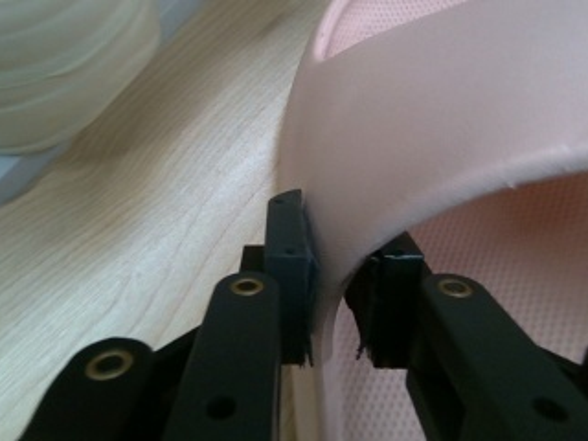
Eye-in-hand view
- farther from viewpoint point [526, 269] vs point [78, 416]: point [526, 269]
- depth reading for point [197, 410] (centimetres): 5
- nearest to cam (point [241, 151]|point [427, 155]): point [427, 155]
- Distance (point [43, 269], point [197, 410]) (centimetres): 11
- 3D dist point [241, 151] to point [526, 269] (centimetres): 12
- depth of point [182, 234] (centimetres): 14
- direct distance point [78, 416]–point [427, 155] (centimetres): 7
